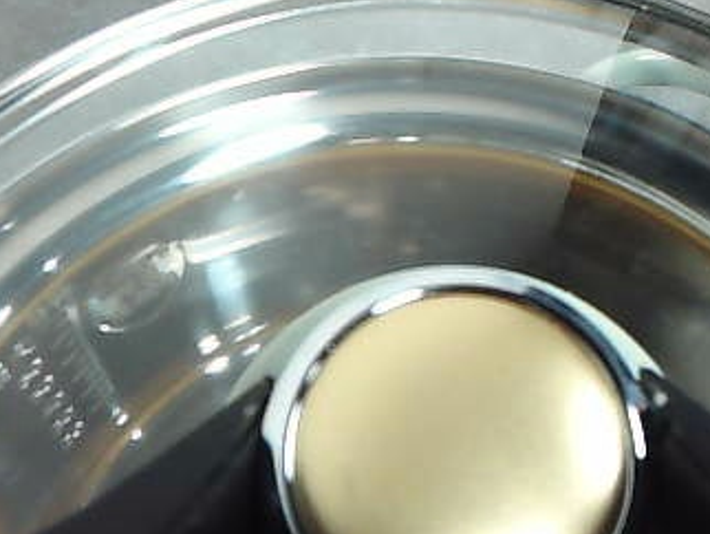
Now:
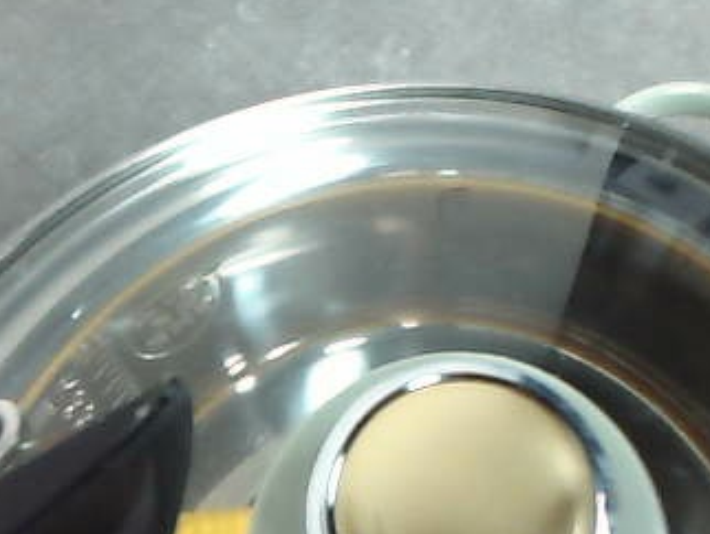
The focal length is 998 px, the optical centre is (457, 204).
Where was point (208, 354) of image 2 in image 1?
[176, 332]
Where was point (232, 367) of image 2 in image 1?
[204, 348]
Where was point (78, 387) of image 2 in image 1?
[35, 354]
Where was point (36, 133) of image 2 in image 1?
hidden
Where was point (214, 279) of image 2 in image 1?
[177, 250]
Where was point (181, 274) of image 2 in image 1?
[145, 239]
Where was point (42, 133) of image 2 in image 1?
hidden
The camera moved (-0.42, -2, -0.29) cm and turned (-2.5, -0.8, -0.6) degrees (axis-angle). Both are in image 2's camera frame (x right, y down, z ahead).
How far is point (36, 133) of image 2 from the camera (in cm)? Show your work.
In image 1: hidden, so can't triangulate
Depth by eye ≈ 40.7 cm
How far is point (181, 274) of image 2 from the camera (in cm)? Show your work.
In image 1: (145, 239)
Lens distortion: small
With the camera's turn undone = (145, 239) rotated by (2.5, 0.8, 0.6) degrees = (160, 192)
Shift in y = 192 - 274 = -82 px
Pixels from centre = 192 - 204 = -12 px
Depth = (focal length * move down - pixels from centre * move ahead) / shift = (998 * (-2) - (-12) * (-0.29)) / (-82) = (-1996 - 3.48) / (-82) = -1999.48 / (-82) = 24.4 cm
